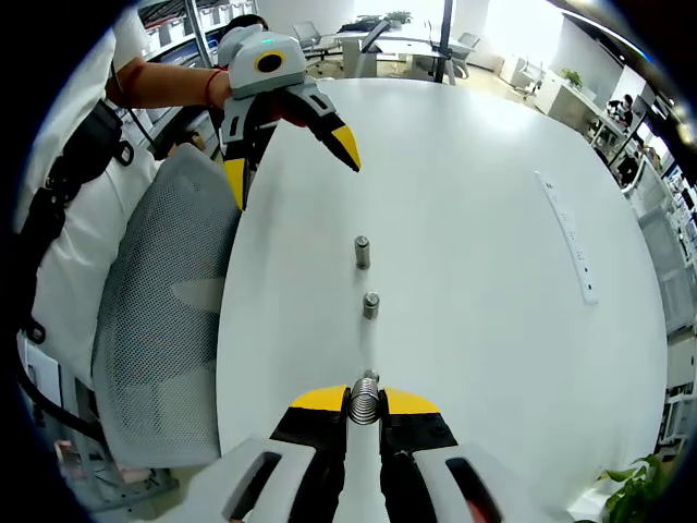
- the sprung pins seen at 370,306 observed depth (centimetres): 21.1
- depth order the spring seen at 365,402 vs the point at 484,369 - farther: point at 484,369
- the point at 396,300 z distance from camera (centimetres): 26.8
- the point at 410,307 distance from viewpoint (centimetres): 26.4
- the point at 258,330 observed depth (centimetres): 25.8
- proximity winner the point at 291,265 vs the point at 249,375: point at 249,375
